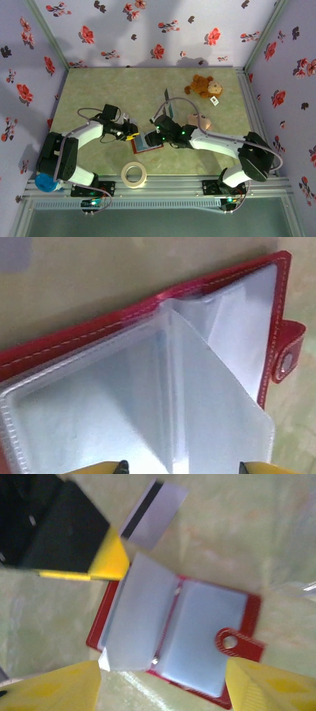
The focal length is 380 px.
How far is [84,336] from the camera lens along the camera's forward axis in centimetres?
11.7

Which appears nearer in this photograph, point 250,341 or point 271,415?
point 250,341

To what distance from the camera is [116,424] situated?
0.133 m

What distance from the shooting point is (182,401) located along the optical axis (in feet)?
0.490

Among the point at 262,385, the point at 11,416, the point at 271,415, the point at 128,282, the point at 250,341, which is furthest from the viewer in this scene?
the point at 271,415

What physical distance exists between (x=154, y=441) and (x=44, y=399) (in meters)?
0.056

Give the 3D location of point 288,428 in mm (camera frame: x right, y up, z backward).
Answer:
(100, -56, -291)

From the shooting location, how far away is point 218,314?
0.144 m

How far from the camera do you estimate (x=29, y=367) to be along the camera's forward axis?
10.9cm

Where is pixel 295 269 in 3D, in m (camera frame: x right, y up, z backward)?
(0.074, 0.047, -0.201)

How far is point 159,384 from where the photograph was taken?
141mm

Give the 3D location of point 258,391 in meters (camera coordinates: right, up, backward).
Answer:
(0.055, -0.020, -0.208)

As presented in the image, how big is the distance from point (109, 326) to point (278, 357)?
104mm

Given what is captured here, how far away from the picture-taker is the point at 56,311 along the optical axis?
113mm

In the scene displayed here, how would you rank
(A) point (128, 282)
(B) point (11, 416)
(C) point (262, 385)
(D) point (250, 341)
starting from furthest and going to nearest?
(C) point (262, 385) > (D) point (250, 341) > (A) point (128, 282) > (B) point (11, 416)

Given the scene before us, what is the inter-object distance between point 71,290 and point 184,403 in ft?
0.208

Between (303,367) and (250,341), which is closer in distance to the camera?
(250,341)

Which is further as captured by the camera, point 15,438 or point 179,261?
point 179,261

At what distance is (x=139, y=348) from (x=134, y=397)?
1.9 cm

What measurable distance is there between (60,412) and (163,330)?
4.3 centimetres

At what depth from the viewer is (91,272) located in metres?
0.115

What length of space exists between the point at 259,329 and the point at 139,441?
7.1cm

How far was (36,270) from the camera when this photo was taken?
103 mm
